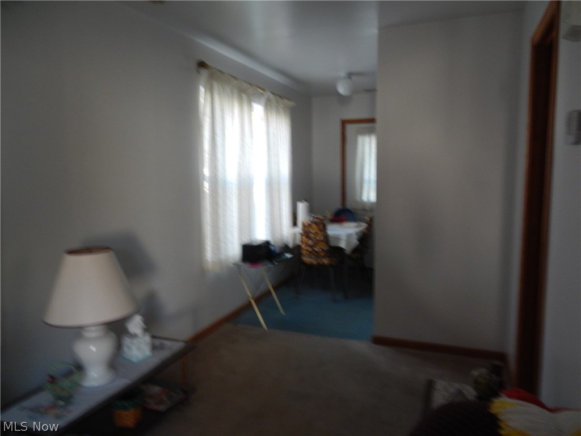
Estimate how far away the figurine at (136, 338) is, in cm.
224.5
